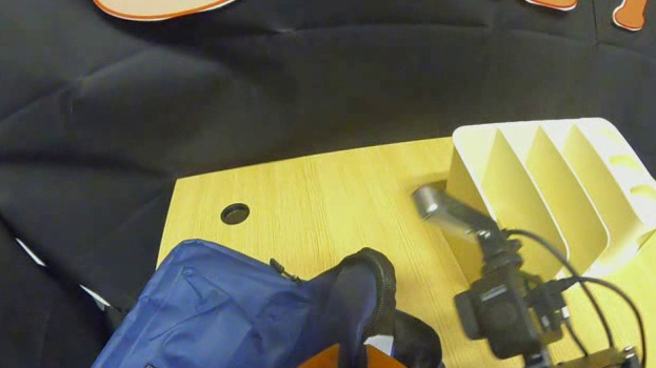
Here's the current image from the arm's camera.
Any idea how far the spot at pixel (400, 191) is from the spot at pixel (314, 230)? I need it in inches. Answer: 7.4 inches
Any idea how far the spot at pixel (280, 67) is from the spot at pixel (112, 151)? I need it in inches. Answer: 14.9 inches
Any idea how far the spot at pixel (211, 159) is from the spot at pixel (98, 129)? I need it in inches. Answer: 9.9 inches
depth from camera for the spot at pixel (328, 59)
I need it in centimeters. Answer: 51.6 centimeters
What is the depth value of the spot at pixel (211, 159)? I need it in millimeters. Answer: 680 millimeters
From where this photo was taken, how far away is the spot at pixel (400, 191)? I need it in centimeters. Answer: 63.1 centimeters
